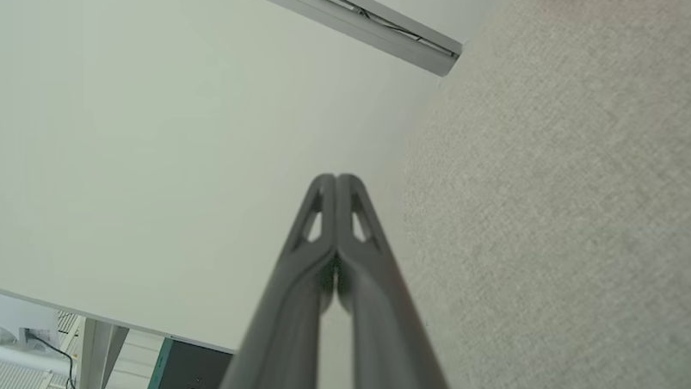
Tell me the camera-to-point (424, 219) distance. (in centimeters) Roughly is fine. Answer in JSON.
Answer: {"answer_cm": 33}
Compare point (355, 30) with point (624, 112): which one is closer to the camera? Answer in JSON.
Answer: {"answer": "point (624, 112)"}
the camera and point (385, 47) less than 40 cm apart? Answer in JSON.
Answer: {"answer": false}
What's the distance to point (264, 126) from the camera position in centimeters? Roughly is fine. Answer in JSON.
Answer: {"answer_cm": 79}
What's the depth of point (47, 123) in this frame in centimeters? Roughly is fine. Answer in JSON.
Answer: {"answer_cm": 78}
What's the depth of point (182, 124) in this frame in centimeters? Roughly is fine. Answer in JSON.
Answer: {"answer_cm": 78}
